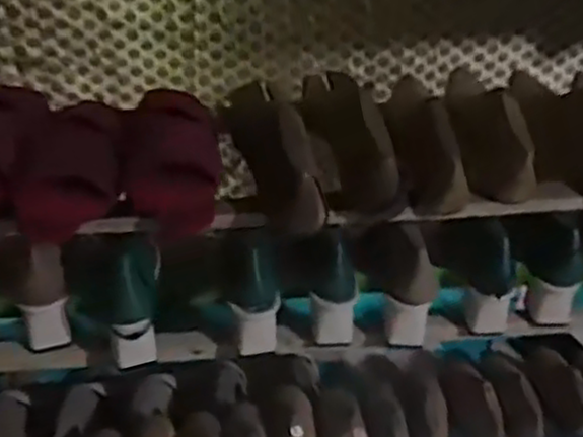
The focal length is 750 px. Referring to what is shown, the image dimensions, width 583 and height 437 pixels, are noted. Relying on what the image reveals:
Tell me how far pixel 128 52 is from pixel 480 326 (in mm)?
576

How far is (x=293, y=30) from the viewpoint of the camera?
3.309 ft

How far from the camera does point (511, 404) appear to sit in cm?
88.8

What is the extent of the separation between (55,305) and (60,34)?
14.37 inches

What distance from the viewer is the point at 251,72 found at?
1.031 m

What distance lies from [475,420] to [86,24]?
2.288 feet

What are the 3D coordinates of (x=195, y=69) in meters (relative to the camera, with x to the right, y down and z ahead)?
(-0.131, -0.203, 1.026)

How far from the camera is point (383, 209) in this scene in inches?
29.61

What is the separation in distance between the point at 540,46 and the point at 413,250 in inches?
17.18

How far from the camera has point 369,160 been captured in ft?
2.417

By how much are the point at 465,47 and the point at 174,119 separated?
46.2 cm

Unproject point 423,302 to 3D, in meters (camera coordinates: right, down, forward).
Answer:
(0.150, 0.096, 0.846)

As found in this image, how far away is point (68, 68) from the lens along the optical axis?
100.7cm

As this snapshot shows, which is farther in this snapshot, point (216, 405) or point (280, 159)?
point (216, 405)

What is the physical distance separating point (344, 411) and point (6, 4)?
652mm

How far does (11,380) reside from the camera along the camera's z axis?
1.158 meters

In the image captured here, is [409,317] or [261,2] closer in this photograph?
[409,317]

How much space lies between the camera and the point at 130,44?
1001 mm

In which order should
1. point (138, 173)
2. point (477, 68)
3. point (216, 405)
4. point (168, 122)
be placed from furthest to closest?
point (477, 68)
point (216, 405)
point (168, 122)
point (138, 173)

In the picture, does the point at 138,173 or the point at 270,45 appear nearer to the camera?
the point at 138,173

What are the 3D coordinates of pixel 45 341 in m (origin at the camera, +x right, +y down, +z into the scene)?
(-0.272, 0.136, 0.841)

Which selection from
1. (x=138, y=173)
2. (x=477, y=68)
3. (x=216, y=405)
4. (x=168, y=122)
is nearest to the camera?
(x=138, y=173)

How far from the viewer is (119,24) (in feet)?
3.232
